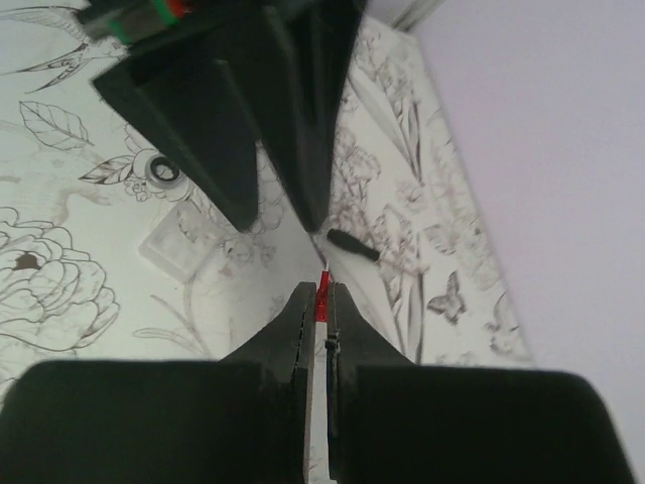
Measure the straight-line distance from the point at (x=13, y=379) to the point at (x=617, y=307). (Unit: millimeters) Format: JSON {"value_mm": 686}
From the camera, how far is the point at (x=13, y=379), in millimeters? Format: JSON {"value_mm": 265}
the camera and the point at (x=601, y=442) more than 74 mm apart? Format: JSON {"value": false}
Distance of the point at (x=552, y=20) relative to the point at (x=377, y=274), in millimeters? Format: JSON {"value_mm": 485}
